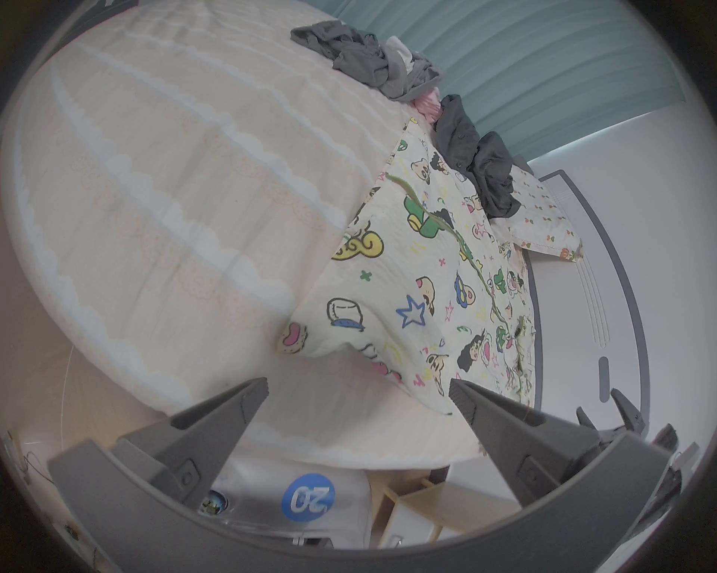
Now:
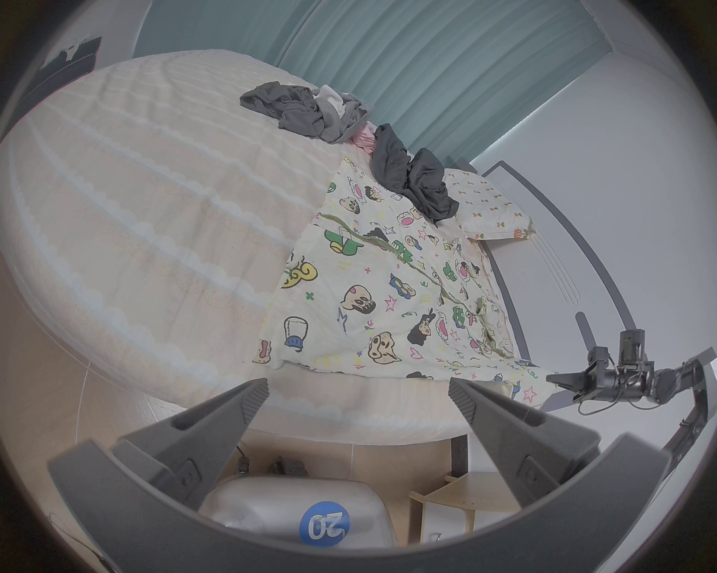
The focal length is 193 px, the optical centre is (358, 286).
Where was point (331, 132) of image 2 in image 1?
[394, 86]
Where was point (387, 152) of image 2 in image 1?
[454, 125]
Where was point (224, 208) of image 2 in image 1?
[238, 142]
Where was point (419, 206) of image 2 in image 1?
[479, 195]
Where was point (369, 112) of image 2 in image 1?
[441, 76]
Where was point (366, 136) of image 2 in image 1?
[431, 103]
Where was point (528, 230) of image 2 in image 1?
[576, 253]
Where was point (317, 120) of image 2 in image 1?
[380, 68]
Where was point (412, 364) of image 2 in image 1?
hidden
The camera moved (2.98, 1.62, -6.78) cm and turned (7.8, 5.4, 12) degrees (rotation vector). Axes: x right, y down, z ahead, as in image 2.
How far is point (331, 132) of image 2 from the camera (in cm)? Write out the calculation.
Same point in image 1: (394, 86)
Lens distortion: too large to triangulate
Depth by eye ~ 40.5 cm
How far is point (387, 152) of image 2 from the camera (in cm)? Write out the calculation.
Same point in image 1: (454, 125)
Lens distortion: too large to triangulate
Depth by eye ~ 47.6 cm
